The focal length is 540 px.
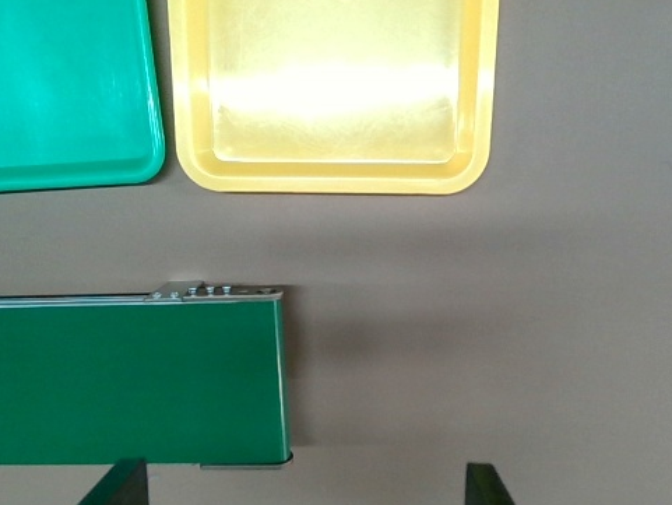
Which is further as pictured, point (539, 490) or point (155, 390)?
point (539, 490)

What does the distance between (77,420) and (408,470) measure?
318 millimetres

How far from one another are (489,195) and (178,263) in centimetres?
29.4

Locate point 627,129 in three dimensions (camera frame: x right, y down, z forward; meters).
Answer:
(0.254, -0.107, 0.467)

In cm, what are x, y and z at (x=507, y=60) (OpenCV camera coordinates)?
(14.6, -16.2, 46.3)

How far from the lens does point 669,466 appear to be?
0.52 metres

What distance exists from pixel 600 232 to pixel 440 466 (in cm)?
27.5

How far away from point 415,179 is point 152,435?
0.32 m

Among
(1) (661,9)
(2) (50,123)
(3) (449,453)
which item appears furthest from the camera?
(3) (449,453)

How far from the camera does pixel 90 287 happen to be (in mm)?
523

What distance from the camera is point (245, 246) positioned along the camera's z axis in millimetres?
506

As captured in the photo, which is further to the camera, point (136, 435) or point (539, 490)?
point (539, 490)

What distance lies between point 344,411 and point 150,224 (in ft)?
0.85

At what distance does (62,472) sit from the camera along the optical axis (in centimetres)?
56.2

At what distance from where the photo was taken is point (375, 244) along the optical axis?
498 millimetres

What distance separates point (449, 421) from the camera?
52.6 centimetres

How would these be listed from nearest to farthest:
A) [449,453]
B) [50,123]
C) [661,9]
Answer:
[661,9] → [50,123] → [449,453]

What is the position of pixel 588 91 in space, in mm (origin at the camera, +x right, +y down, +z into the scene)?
(217, -138, 463)

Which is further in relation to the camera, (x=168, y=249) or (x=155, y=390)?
(x=168, y=249)

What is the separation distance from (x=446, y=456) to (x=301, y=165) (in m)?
0.32

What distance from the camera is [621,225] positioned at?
48.2 cm

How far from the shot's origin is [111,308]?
451 millimetres

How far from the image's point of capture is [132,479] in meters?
0.14
